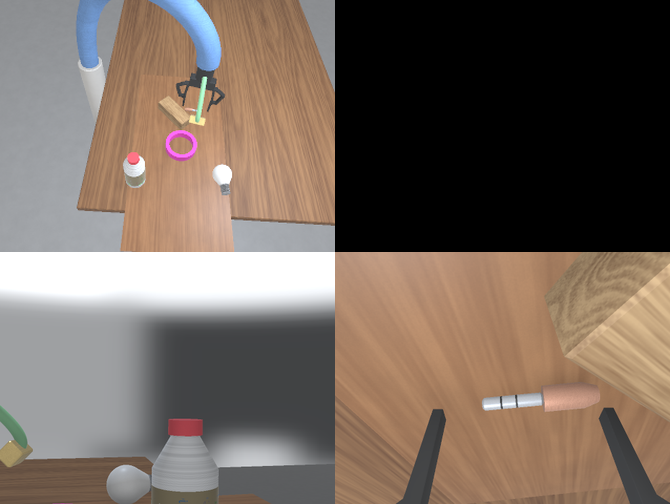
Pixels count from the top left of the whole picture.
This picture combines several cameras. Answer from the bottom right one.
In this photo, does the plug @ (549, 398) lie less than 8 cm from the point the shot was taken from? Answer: no
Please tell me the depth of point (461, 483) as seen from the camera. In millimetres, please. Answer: Roughly 203 mm from the viewpoint.
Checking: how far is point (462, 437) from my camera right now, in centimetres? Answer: Close to 15 cm.
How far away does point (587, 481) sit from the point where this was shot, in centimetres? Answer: It's roughly 21 cm from the lens.
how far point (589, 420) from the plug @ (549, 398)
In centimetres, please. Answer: It's about 5 cm.
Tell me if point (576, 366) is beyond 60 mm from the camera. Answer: yes
